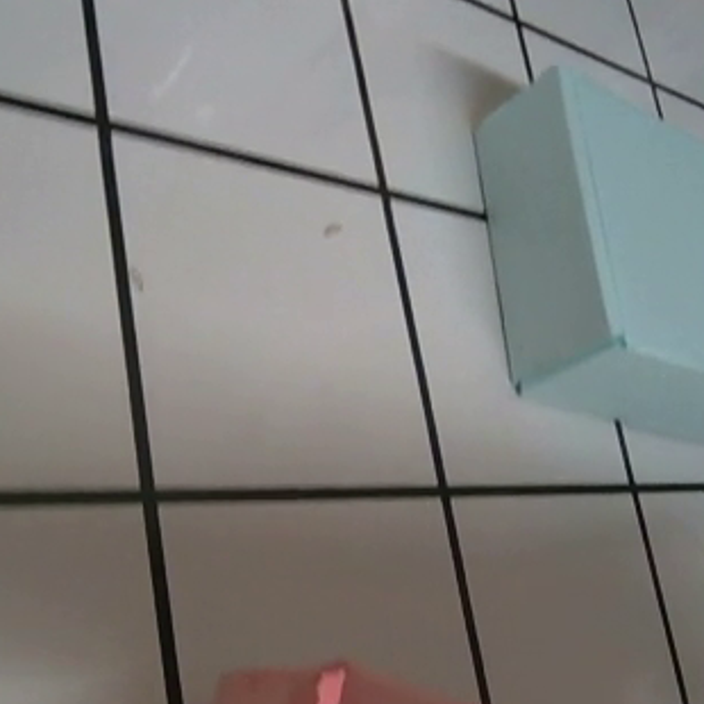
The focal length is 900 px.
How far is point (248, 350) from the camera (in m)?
0.24
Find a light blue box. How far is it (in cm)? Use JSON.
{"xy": [657, 289], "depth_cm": 29.2}
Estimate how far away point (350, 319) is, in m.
0.27
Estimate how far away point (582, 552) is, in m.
0.30
